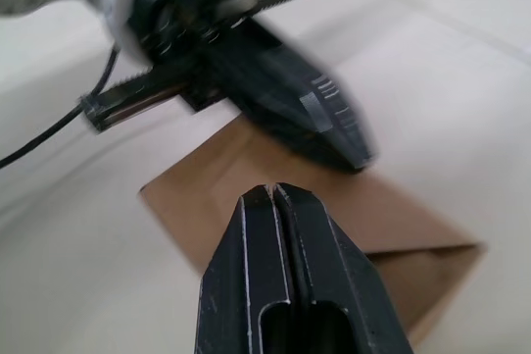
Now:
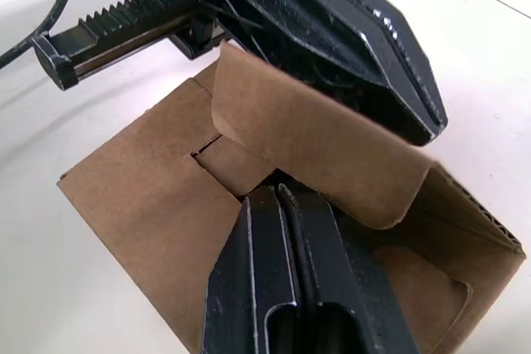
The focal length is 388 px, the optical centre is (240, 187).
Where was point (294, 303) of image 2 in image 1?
[288, 301]
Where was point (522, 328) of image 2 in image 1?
[524, 345]
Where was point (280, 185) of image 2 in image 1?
on the gripper
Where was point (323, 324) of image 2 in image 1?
on the gripper
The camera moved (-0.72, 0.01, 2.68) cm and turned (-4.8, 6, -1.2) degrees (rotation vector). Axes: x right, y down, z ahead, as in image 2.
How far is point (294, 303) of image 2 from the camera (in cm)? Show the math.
Match in image 1: (288, 301)
Lens distortion: small
Without the rotation = (288, 301) rotated by (4.8, -6, 1.2) degrees = (245, 266)
Disparity in x = 245 − 294 = -49 px
Pixels from centre = 245 − 240 = 5 px
Depth = (focal length × move right − pixels from centre × move ahead) / disparity = (388 × (-0.72) − 5 × 2.68) / (-49) = (-279.36 − 13.4) / (-49) = -292.76 / (-49) = 6.0 cm
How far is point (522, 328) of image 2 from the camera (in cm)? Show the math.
Match in image 1: (524, 345)
Lens distortion: small
Without the rotation = (524, 345) rotated by (4.8, -6, 1.2) degrees = (456, 304)
Disparity in x = 456 − 522 = -66 px
Pixels from centre = 456 − 240 = 216 px
Depth = (focal length × move right − pixels from centre × move ahead) / disparity = (388 × (-0.72) − 216 × 2.68) / (-66) = (-279.36 − 578.88) / (-66) = -858.24 / (-66) = 13.0 cm
